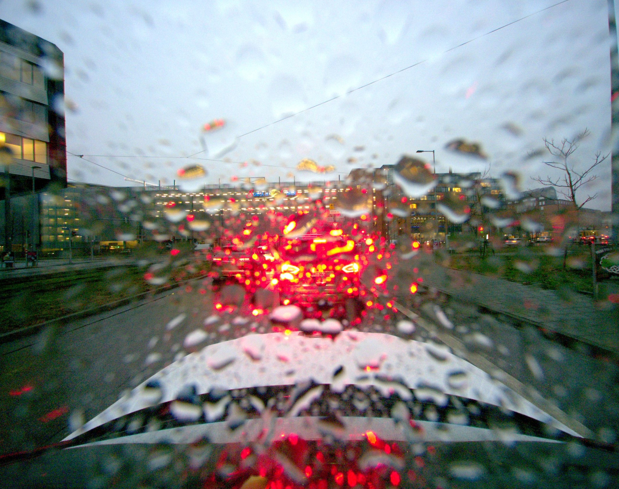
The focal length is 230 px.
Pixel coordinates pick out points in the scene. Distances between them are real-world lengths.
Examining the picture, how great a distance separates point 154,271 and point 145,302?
337 inches

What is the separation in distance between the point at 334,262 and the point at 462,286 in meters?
4.90

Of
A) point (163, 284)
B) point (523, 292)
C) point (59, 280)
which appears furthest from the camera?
point (59, 280)

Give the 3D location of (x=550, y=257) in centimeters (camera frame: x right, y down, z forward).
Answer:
(1418, 83, 1388)

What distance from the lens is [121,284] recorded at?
9.05m

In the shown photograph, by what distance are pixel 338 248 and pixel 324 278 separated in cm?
69

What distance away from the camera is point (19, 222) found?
94.8ft

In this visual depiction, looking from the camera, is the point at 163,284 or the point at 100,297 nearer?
the point at 100,297

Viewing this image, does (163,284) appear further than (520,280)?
Yes

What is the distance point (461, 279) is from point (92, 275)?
1804cm

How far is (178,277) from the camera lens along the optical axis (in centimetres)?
1050

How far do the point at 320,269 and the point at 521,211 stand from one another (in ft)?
131

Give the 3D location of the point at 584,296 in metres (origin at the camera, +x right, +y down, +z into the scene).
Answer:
(6.29, 1.22, 5.38)

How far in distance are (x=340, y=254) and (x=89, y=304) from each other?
6.33m

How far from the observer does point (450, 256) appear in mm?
16823

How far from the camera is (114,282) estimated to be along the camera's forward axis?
929 cm

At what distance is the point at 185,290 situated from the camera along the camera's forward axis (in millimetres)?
8045

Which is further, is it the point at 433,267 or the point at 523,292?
the point at 433,267

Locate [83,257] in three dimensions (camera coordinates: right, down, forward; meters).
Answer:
(-44.46, 2.76, 44.77)

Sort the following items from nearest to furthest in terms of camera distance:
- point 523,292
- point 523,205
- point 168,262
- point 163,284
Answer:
point 523,292
point 163,284
point 168,262
point 523,205

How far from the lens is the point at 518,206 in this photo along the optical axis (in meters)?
32.1

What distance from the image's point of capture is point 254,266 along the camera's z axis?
1004 cm

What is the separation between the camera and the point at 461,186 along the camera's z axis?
15646 mm
